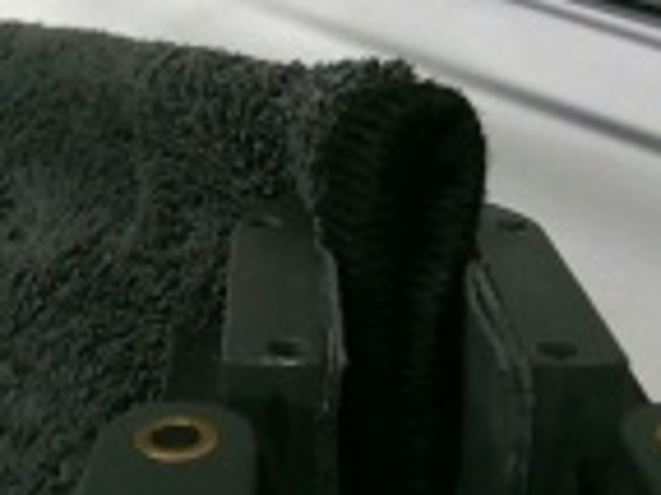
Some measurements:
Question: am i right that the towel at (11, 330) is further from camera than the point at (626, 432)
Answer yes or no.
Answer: yes

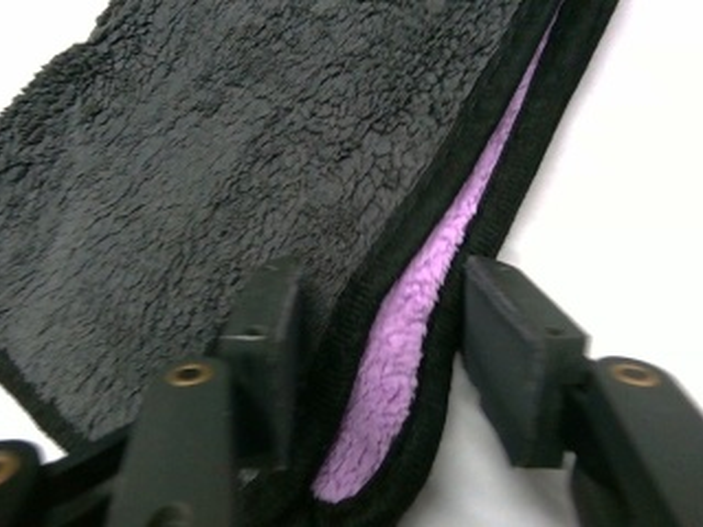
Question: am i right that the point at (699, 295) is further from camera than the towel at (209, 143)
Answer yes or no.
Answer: no

